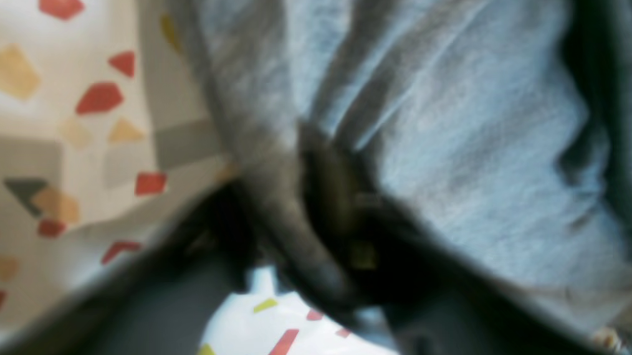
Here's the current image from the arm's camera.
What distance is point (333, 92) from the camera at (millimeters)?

About 110 mm from the camera.

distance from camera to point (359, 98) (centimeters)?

About 11.3 cm from the camera.

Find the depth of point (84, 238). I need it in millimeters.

It's 94 mm away.

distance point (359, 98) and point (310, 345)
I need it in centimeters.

Roughly 9.4 cm.

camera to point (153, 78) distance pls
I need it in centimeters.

About 9.3 cm.

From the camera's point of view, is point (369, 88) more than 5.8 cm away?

yes

